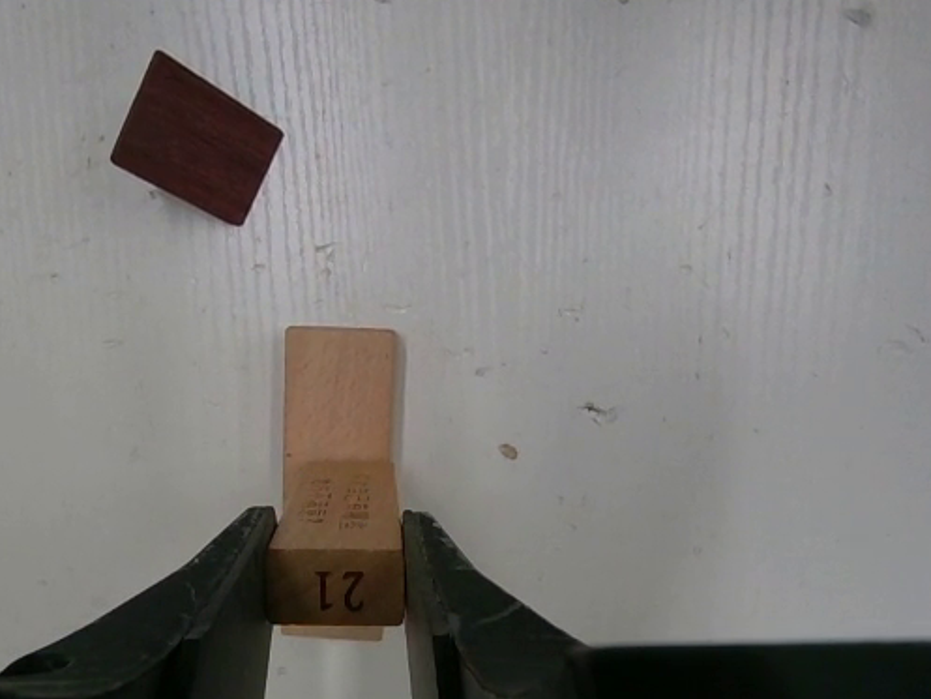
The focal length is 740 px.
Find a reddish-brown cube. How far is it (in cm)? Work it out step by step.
Pixel: (192, 137)
Edge pixels: (131, 105), (265, 172)
Span in pixels = sqrt((265 - 131)**2 + (172 - 105)**2) = 150 px
Actual span ~ 3.9 cm
Depth = focal length * actual span / span in pixels = 740 * 3.9 / 150 = 19.2 cm
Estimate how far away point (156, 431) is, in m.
0.221
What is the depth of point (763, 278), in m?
0.200
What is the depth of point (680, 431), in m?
0.208
